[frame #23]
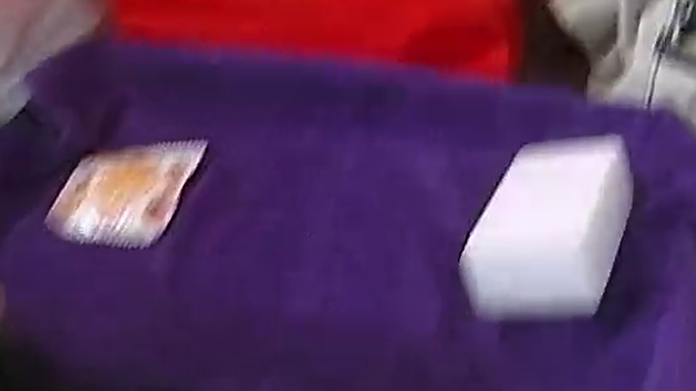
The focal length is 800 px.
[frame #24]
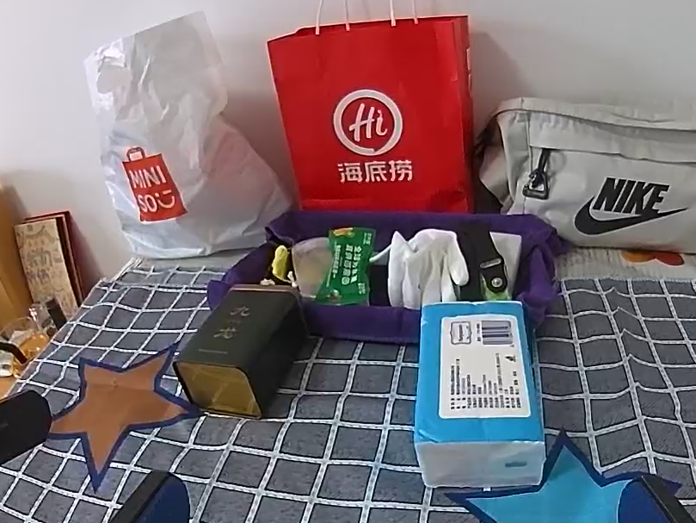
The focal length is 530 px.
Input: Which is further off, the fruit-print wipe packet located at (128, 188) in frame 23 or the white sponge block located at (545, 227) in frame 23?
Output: The more distant is the fruit-print wipe packet.
